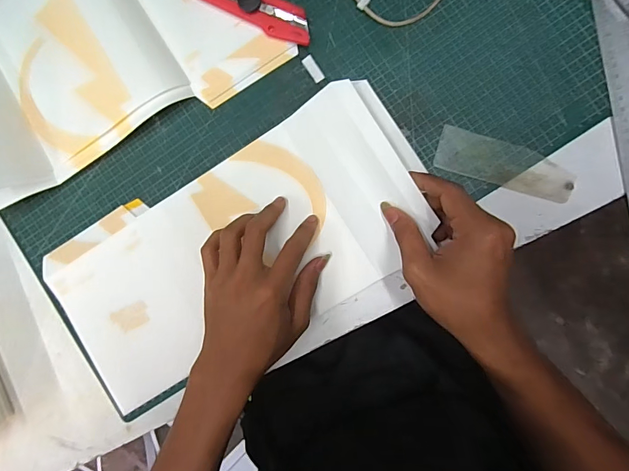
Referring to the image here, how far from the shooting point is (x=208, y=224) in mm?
364

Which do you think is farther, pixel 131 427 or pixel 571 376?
pixel 571 376

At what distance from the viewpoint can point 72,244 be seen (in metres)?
0.370

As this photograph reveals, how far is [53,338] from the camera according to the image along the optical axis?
39.5cm

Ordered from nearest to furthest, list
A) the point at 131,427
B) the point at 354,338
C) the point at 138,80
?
the point at 138,80 → the point at 131,427 → the point at 354,338

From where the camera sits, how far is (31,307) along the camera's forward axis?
387 millimetres

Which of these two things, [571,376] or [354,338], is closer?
[354,338]

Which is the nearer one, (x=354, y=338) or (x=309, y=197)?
(x=309, y=197)

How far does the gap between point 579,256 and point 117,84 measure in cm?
111.4

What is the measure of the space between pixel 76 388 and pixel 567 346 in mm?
1118

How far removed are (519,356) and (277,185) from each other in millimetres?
240

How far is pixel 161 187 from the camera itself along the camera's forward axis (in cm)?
37.5

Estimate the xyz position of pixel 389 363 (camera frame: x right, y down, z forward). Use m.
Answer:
(0.086, 0.149, 0.460)

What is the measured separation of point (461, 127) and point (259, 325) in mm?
258

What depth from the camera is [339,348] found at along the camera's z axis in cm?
46.5

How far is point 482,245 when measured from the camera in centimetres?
27.3

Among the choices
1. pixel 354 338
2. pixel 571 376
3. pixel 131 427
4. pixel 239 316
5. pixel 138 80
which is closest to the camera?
pixel 239 316

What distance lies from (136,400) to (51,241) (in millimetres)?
185

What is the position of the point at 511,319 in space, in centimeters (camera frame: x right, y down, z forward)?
(14.5, 6.2, 29.6)

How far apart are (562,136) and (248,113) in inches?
11.64

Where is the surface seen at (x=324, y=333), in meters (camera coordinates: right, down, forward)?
(0.009, 0.095, 0.379)

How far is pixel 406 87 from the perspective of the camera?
0.359 metres

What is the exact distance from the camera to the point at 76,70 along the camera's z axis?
1.123ft
